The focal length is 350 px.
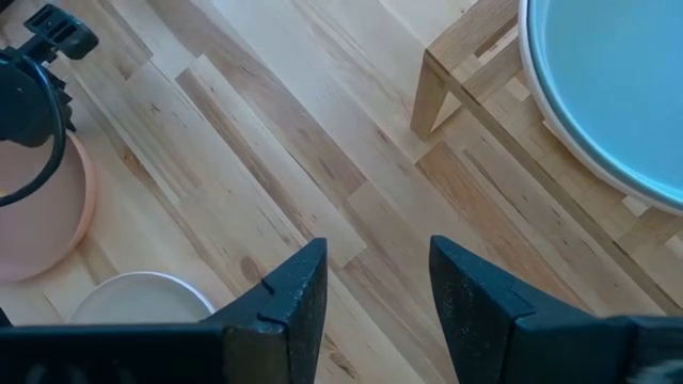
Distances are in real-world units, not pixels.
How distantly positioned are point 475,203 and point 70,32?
412 mm

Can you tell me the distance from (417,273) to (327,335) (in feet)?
0.361

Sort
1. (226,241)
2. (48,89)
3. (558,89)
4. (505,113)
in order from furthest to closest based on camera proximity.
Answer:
(226,241), (48,89), (505,113), (558,89)

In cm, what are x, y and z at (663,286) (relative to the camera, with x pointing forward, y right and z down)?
(16.4, 15.0, 4.5)

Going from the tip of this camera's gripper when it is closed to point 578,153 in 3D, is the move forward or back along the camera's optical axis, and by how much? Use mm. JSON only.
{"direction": "forward", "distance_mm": 46}

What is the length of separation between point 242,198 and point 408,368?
23.9 centimetres

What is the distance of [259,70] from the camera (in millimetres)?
376

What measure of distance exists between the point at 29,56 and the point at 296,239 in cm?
29.0

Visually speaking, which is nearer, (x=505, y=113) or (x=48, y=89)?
(x=505, y=113)

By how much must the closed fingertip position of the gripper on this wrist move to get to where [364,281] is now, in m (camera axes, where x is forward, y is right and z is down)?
(0.237, 0.006, 0.070)

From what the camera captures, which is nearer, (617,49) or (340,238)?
(617,49)

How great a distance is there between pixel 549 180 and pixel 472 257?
0.385 feet

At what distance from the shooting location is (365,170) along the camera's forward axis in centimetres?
35.5

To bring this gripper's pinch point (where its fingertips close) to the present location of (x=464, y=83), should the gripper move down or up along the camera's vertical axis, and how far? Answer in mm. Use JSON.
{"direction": "up", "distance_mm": 76}

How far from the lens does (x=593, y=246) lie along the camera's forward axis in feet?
1.064

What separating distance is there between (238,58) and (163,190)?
0.548 ft

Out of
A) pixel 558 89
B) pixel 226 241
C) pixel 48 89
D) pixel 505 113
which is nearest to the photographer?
pixel 558 89

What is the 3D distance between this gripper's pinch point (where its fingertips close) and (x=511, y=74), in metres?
0.131

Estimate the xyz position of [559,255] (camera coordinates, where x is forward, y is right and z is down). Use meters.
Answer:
(0.327, 0.201, 0.060)

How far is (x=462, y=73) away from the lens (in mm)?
183

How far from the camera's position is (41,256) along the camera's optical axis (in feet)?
1.269

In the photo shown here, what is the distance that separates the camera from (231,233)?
1.197 feet

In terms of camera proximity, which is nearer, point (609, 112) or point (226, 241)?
point (609, 112)

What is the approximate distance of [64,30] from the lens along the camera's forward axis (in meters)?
0.309

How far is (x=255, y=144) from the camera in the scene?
0.370 meters

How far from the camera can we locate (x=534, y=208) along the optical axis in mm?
333

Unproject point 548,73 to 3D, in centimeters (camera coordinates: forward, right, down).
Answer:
(15.8, 9.2, -5.5)
